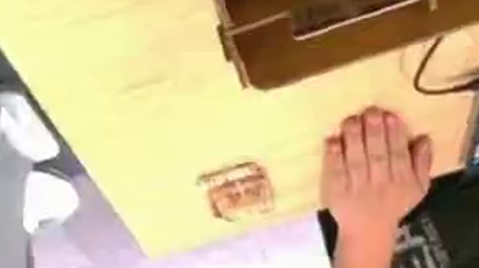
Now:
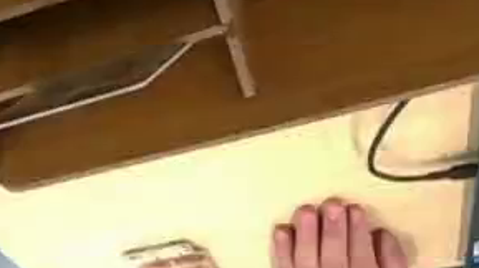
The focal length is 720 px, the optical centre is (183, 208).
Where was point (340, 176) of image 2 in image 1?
[384, 95]
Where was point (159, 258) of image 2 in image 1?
[228, 180]
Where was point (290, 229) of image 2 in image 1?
[340, 140]
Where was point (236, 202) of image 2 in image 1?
[298, 124]
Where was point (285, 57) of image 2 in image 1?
out of view
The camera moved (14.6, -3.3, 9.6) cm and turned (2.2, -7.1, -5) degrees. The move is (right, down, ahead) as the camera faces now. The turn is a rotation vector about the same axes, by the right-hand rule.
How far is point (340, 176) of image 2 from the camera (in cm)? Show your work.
Same point in image 1: (384, 95)
Lens distortion: small
Corrected for the turn = (384, 95) rotated by (-2.2, 7.1, 5) degrees = (491, 141)
Disparity in x = 491 - 340 = 151 px
Pixels from centre = 491 - 183 = 308 px
Depth = (focal length * move right - pixels from centre * move ahead) / disparity = (720 * 14.6 - 308 * 9.6) / 151 = (10512 - 2956.8) / 151 = 7555.2 / 151 = 50.0 cm
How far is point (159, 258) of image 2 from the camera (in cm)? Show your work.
Same point in image 1: (228, 180)
Lens distortion: small
Corrected for the turn = (228, 180) rotated by (-2.2, 7.1, 5) degrees = (320, 215)
Disparity in x = 320 - 159 = 161 px
Pixels from centre = 320 - 183 = 137 px
Depth = (focal length * move right - pixels from centre * move ahead) / disparity = (720 * 14.6 - 137 * 9.6) / 161 = (10512 - 1315.2) / 161 = 9196.8 / 161 = 57.1 cm
